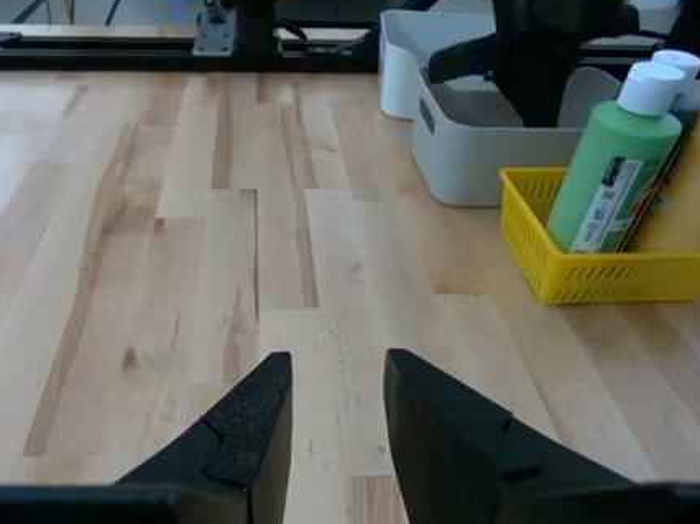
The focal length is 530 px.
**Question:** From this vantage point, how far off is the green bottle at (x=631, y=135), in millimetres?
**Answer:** 306mm

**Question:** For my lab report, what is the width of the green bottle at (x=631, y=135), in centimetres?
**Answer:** 4.9cm

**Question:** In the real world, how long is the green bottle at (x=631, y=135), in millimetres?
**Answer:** 122mm

